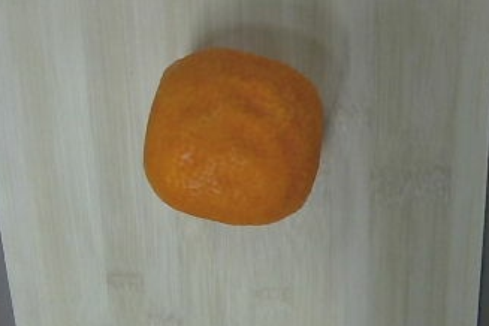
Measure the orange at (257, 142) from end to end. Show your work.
Real span ≈ 7.0 cm
Opposite edges: (150, 117), (319, 157)
Span in pixels = √((319 − 150)² + (157 − 117)²) = 174 px
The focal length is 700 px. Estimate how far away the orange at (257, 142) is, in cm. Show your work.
Distance from the camera = focal length × real span ÷ span in pixels = 700 × 7.0 ÷ 174 = 28.2 cm
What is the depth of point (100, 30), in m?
0.325
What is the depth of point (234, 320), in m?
0.368
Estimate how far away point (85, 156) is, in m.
0.345
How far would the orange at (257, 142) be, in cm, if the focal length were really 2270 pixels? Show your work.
Distance from the camera = focal length × real span ÷ span in pixels = 2270 × 7.0 ÷ 174 = 91.3 cm
